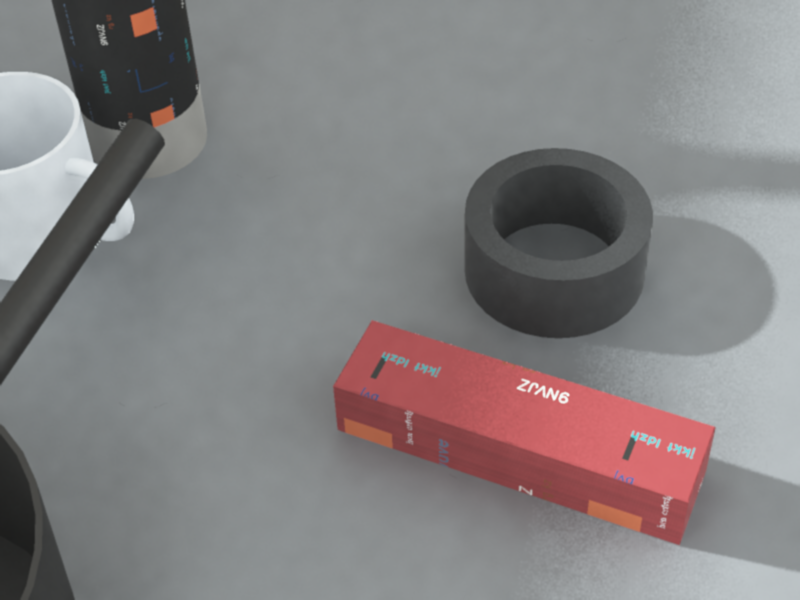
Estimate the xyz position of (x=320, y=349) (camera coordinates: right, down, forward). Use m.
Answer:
(-0.044, 0.028, 0.809)

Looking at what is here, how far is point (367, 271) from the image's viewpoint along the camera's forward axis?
848 millimetres

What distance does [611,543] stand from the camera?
0.720 metres

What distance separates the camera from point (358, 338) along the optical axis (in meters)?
0.814

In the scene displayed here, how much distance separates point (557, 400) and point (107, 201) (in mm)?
244

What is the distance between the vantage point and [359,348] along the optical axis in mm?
758

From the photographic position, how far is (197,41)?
997mm

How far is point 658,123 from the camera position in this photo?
36.48 inches

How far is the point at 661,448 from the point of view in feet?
2.327

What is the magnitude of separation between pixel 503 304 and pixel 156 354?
196 mm

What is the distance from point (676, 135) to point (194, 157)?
0.306 metres

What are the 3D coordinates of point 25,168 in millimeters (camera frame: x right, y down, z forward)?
(-205, -72, 791)

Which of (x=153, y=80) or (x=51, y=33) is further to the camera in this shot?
(x=51, y=33)

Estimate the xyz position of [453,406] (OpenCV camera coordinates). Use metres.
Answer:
(0.027, 0.054, 0.730)

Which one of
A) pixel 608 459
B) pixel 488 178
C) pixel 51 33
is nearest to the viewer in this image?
pixel 608 459

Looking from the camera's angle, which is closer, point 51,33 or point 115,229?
point 115,229

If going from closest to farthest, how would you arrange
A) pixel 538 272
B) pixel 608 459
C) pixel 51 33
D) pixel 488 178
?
pixel 608 459, pixel 538 272, pixel 488 178, pixel 51 33

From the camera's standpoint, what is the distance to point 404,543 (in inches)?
28.47

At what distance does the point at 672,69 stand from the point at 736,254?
171 millimetres

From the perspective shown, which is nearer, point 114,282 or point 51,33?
point 114,282

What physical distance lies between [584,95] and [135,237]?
1.002 ft

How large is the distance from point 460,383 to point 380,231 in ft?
0.525

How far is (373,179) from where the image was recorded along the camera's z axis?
900mm
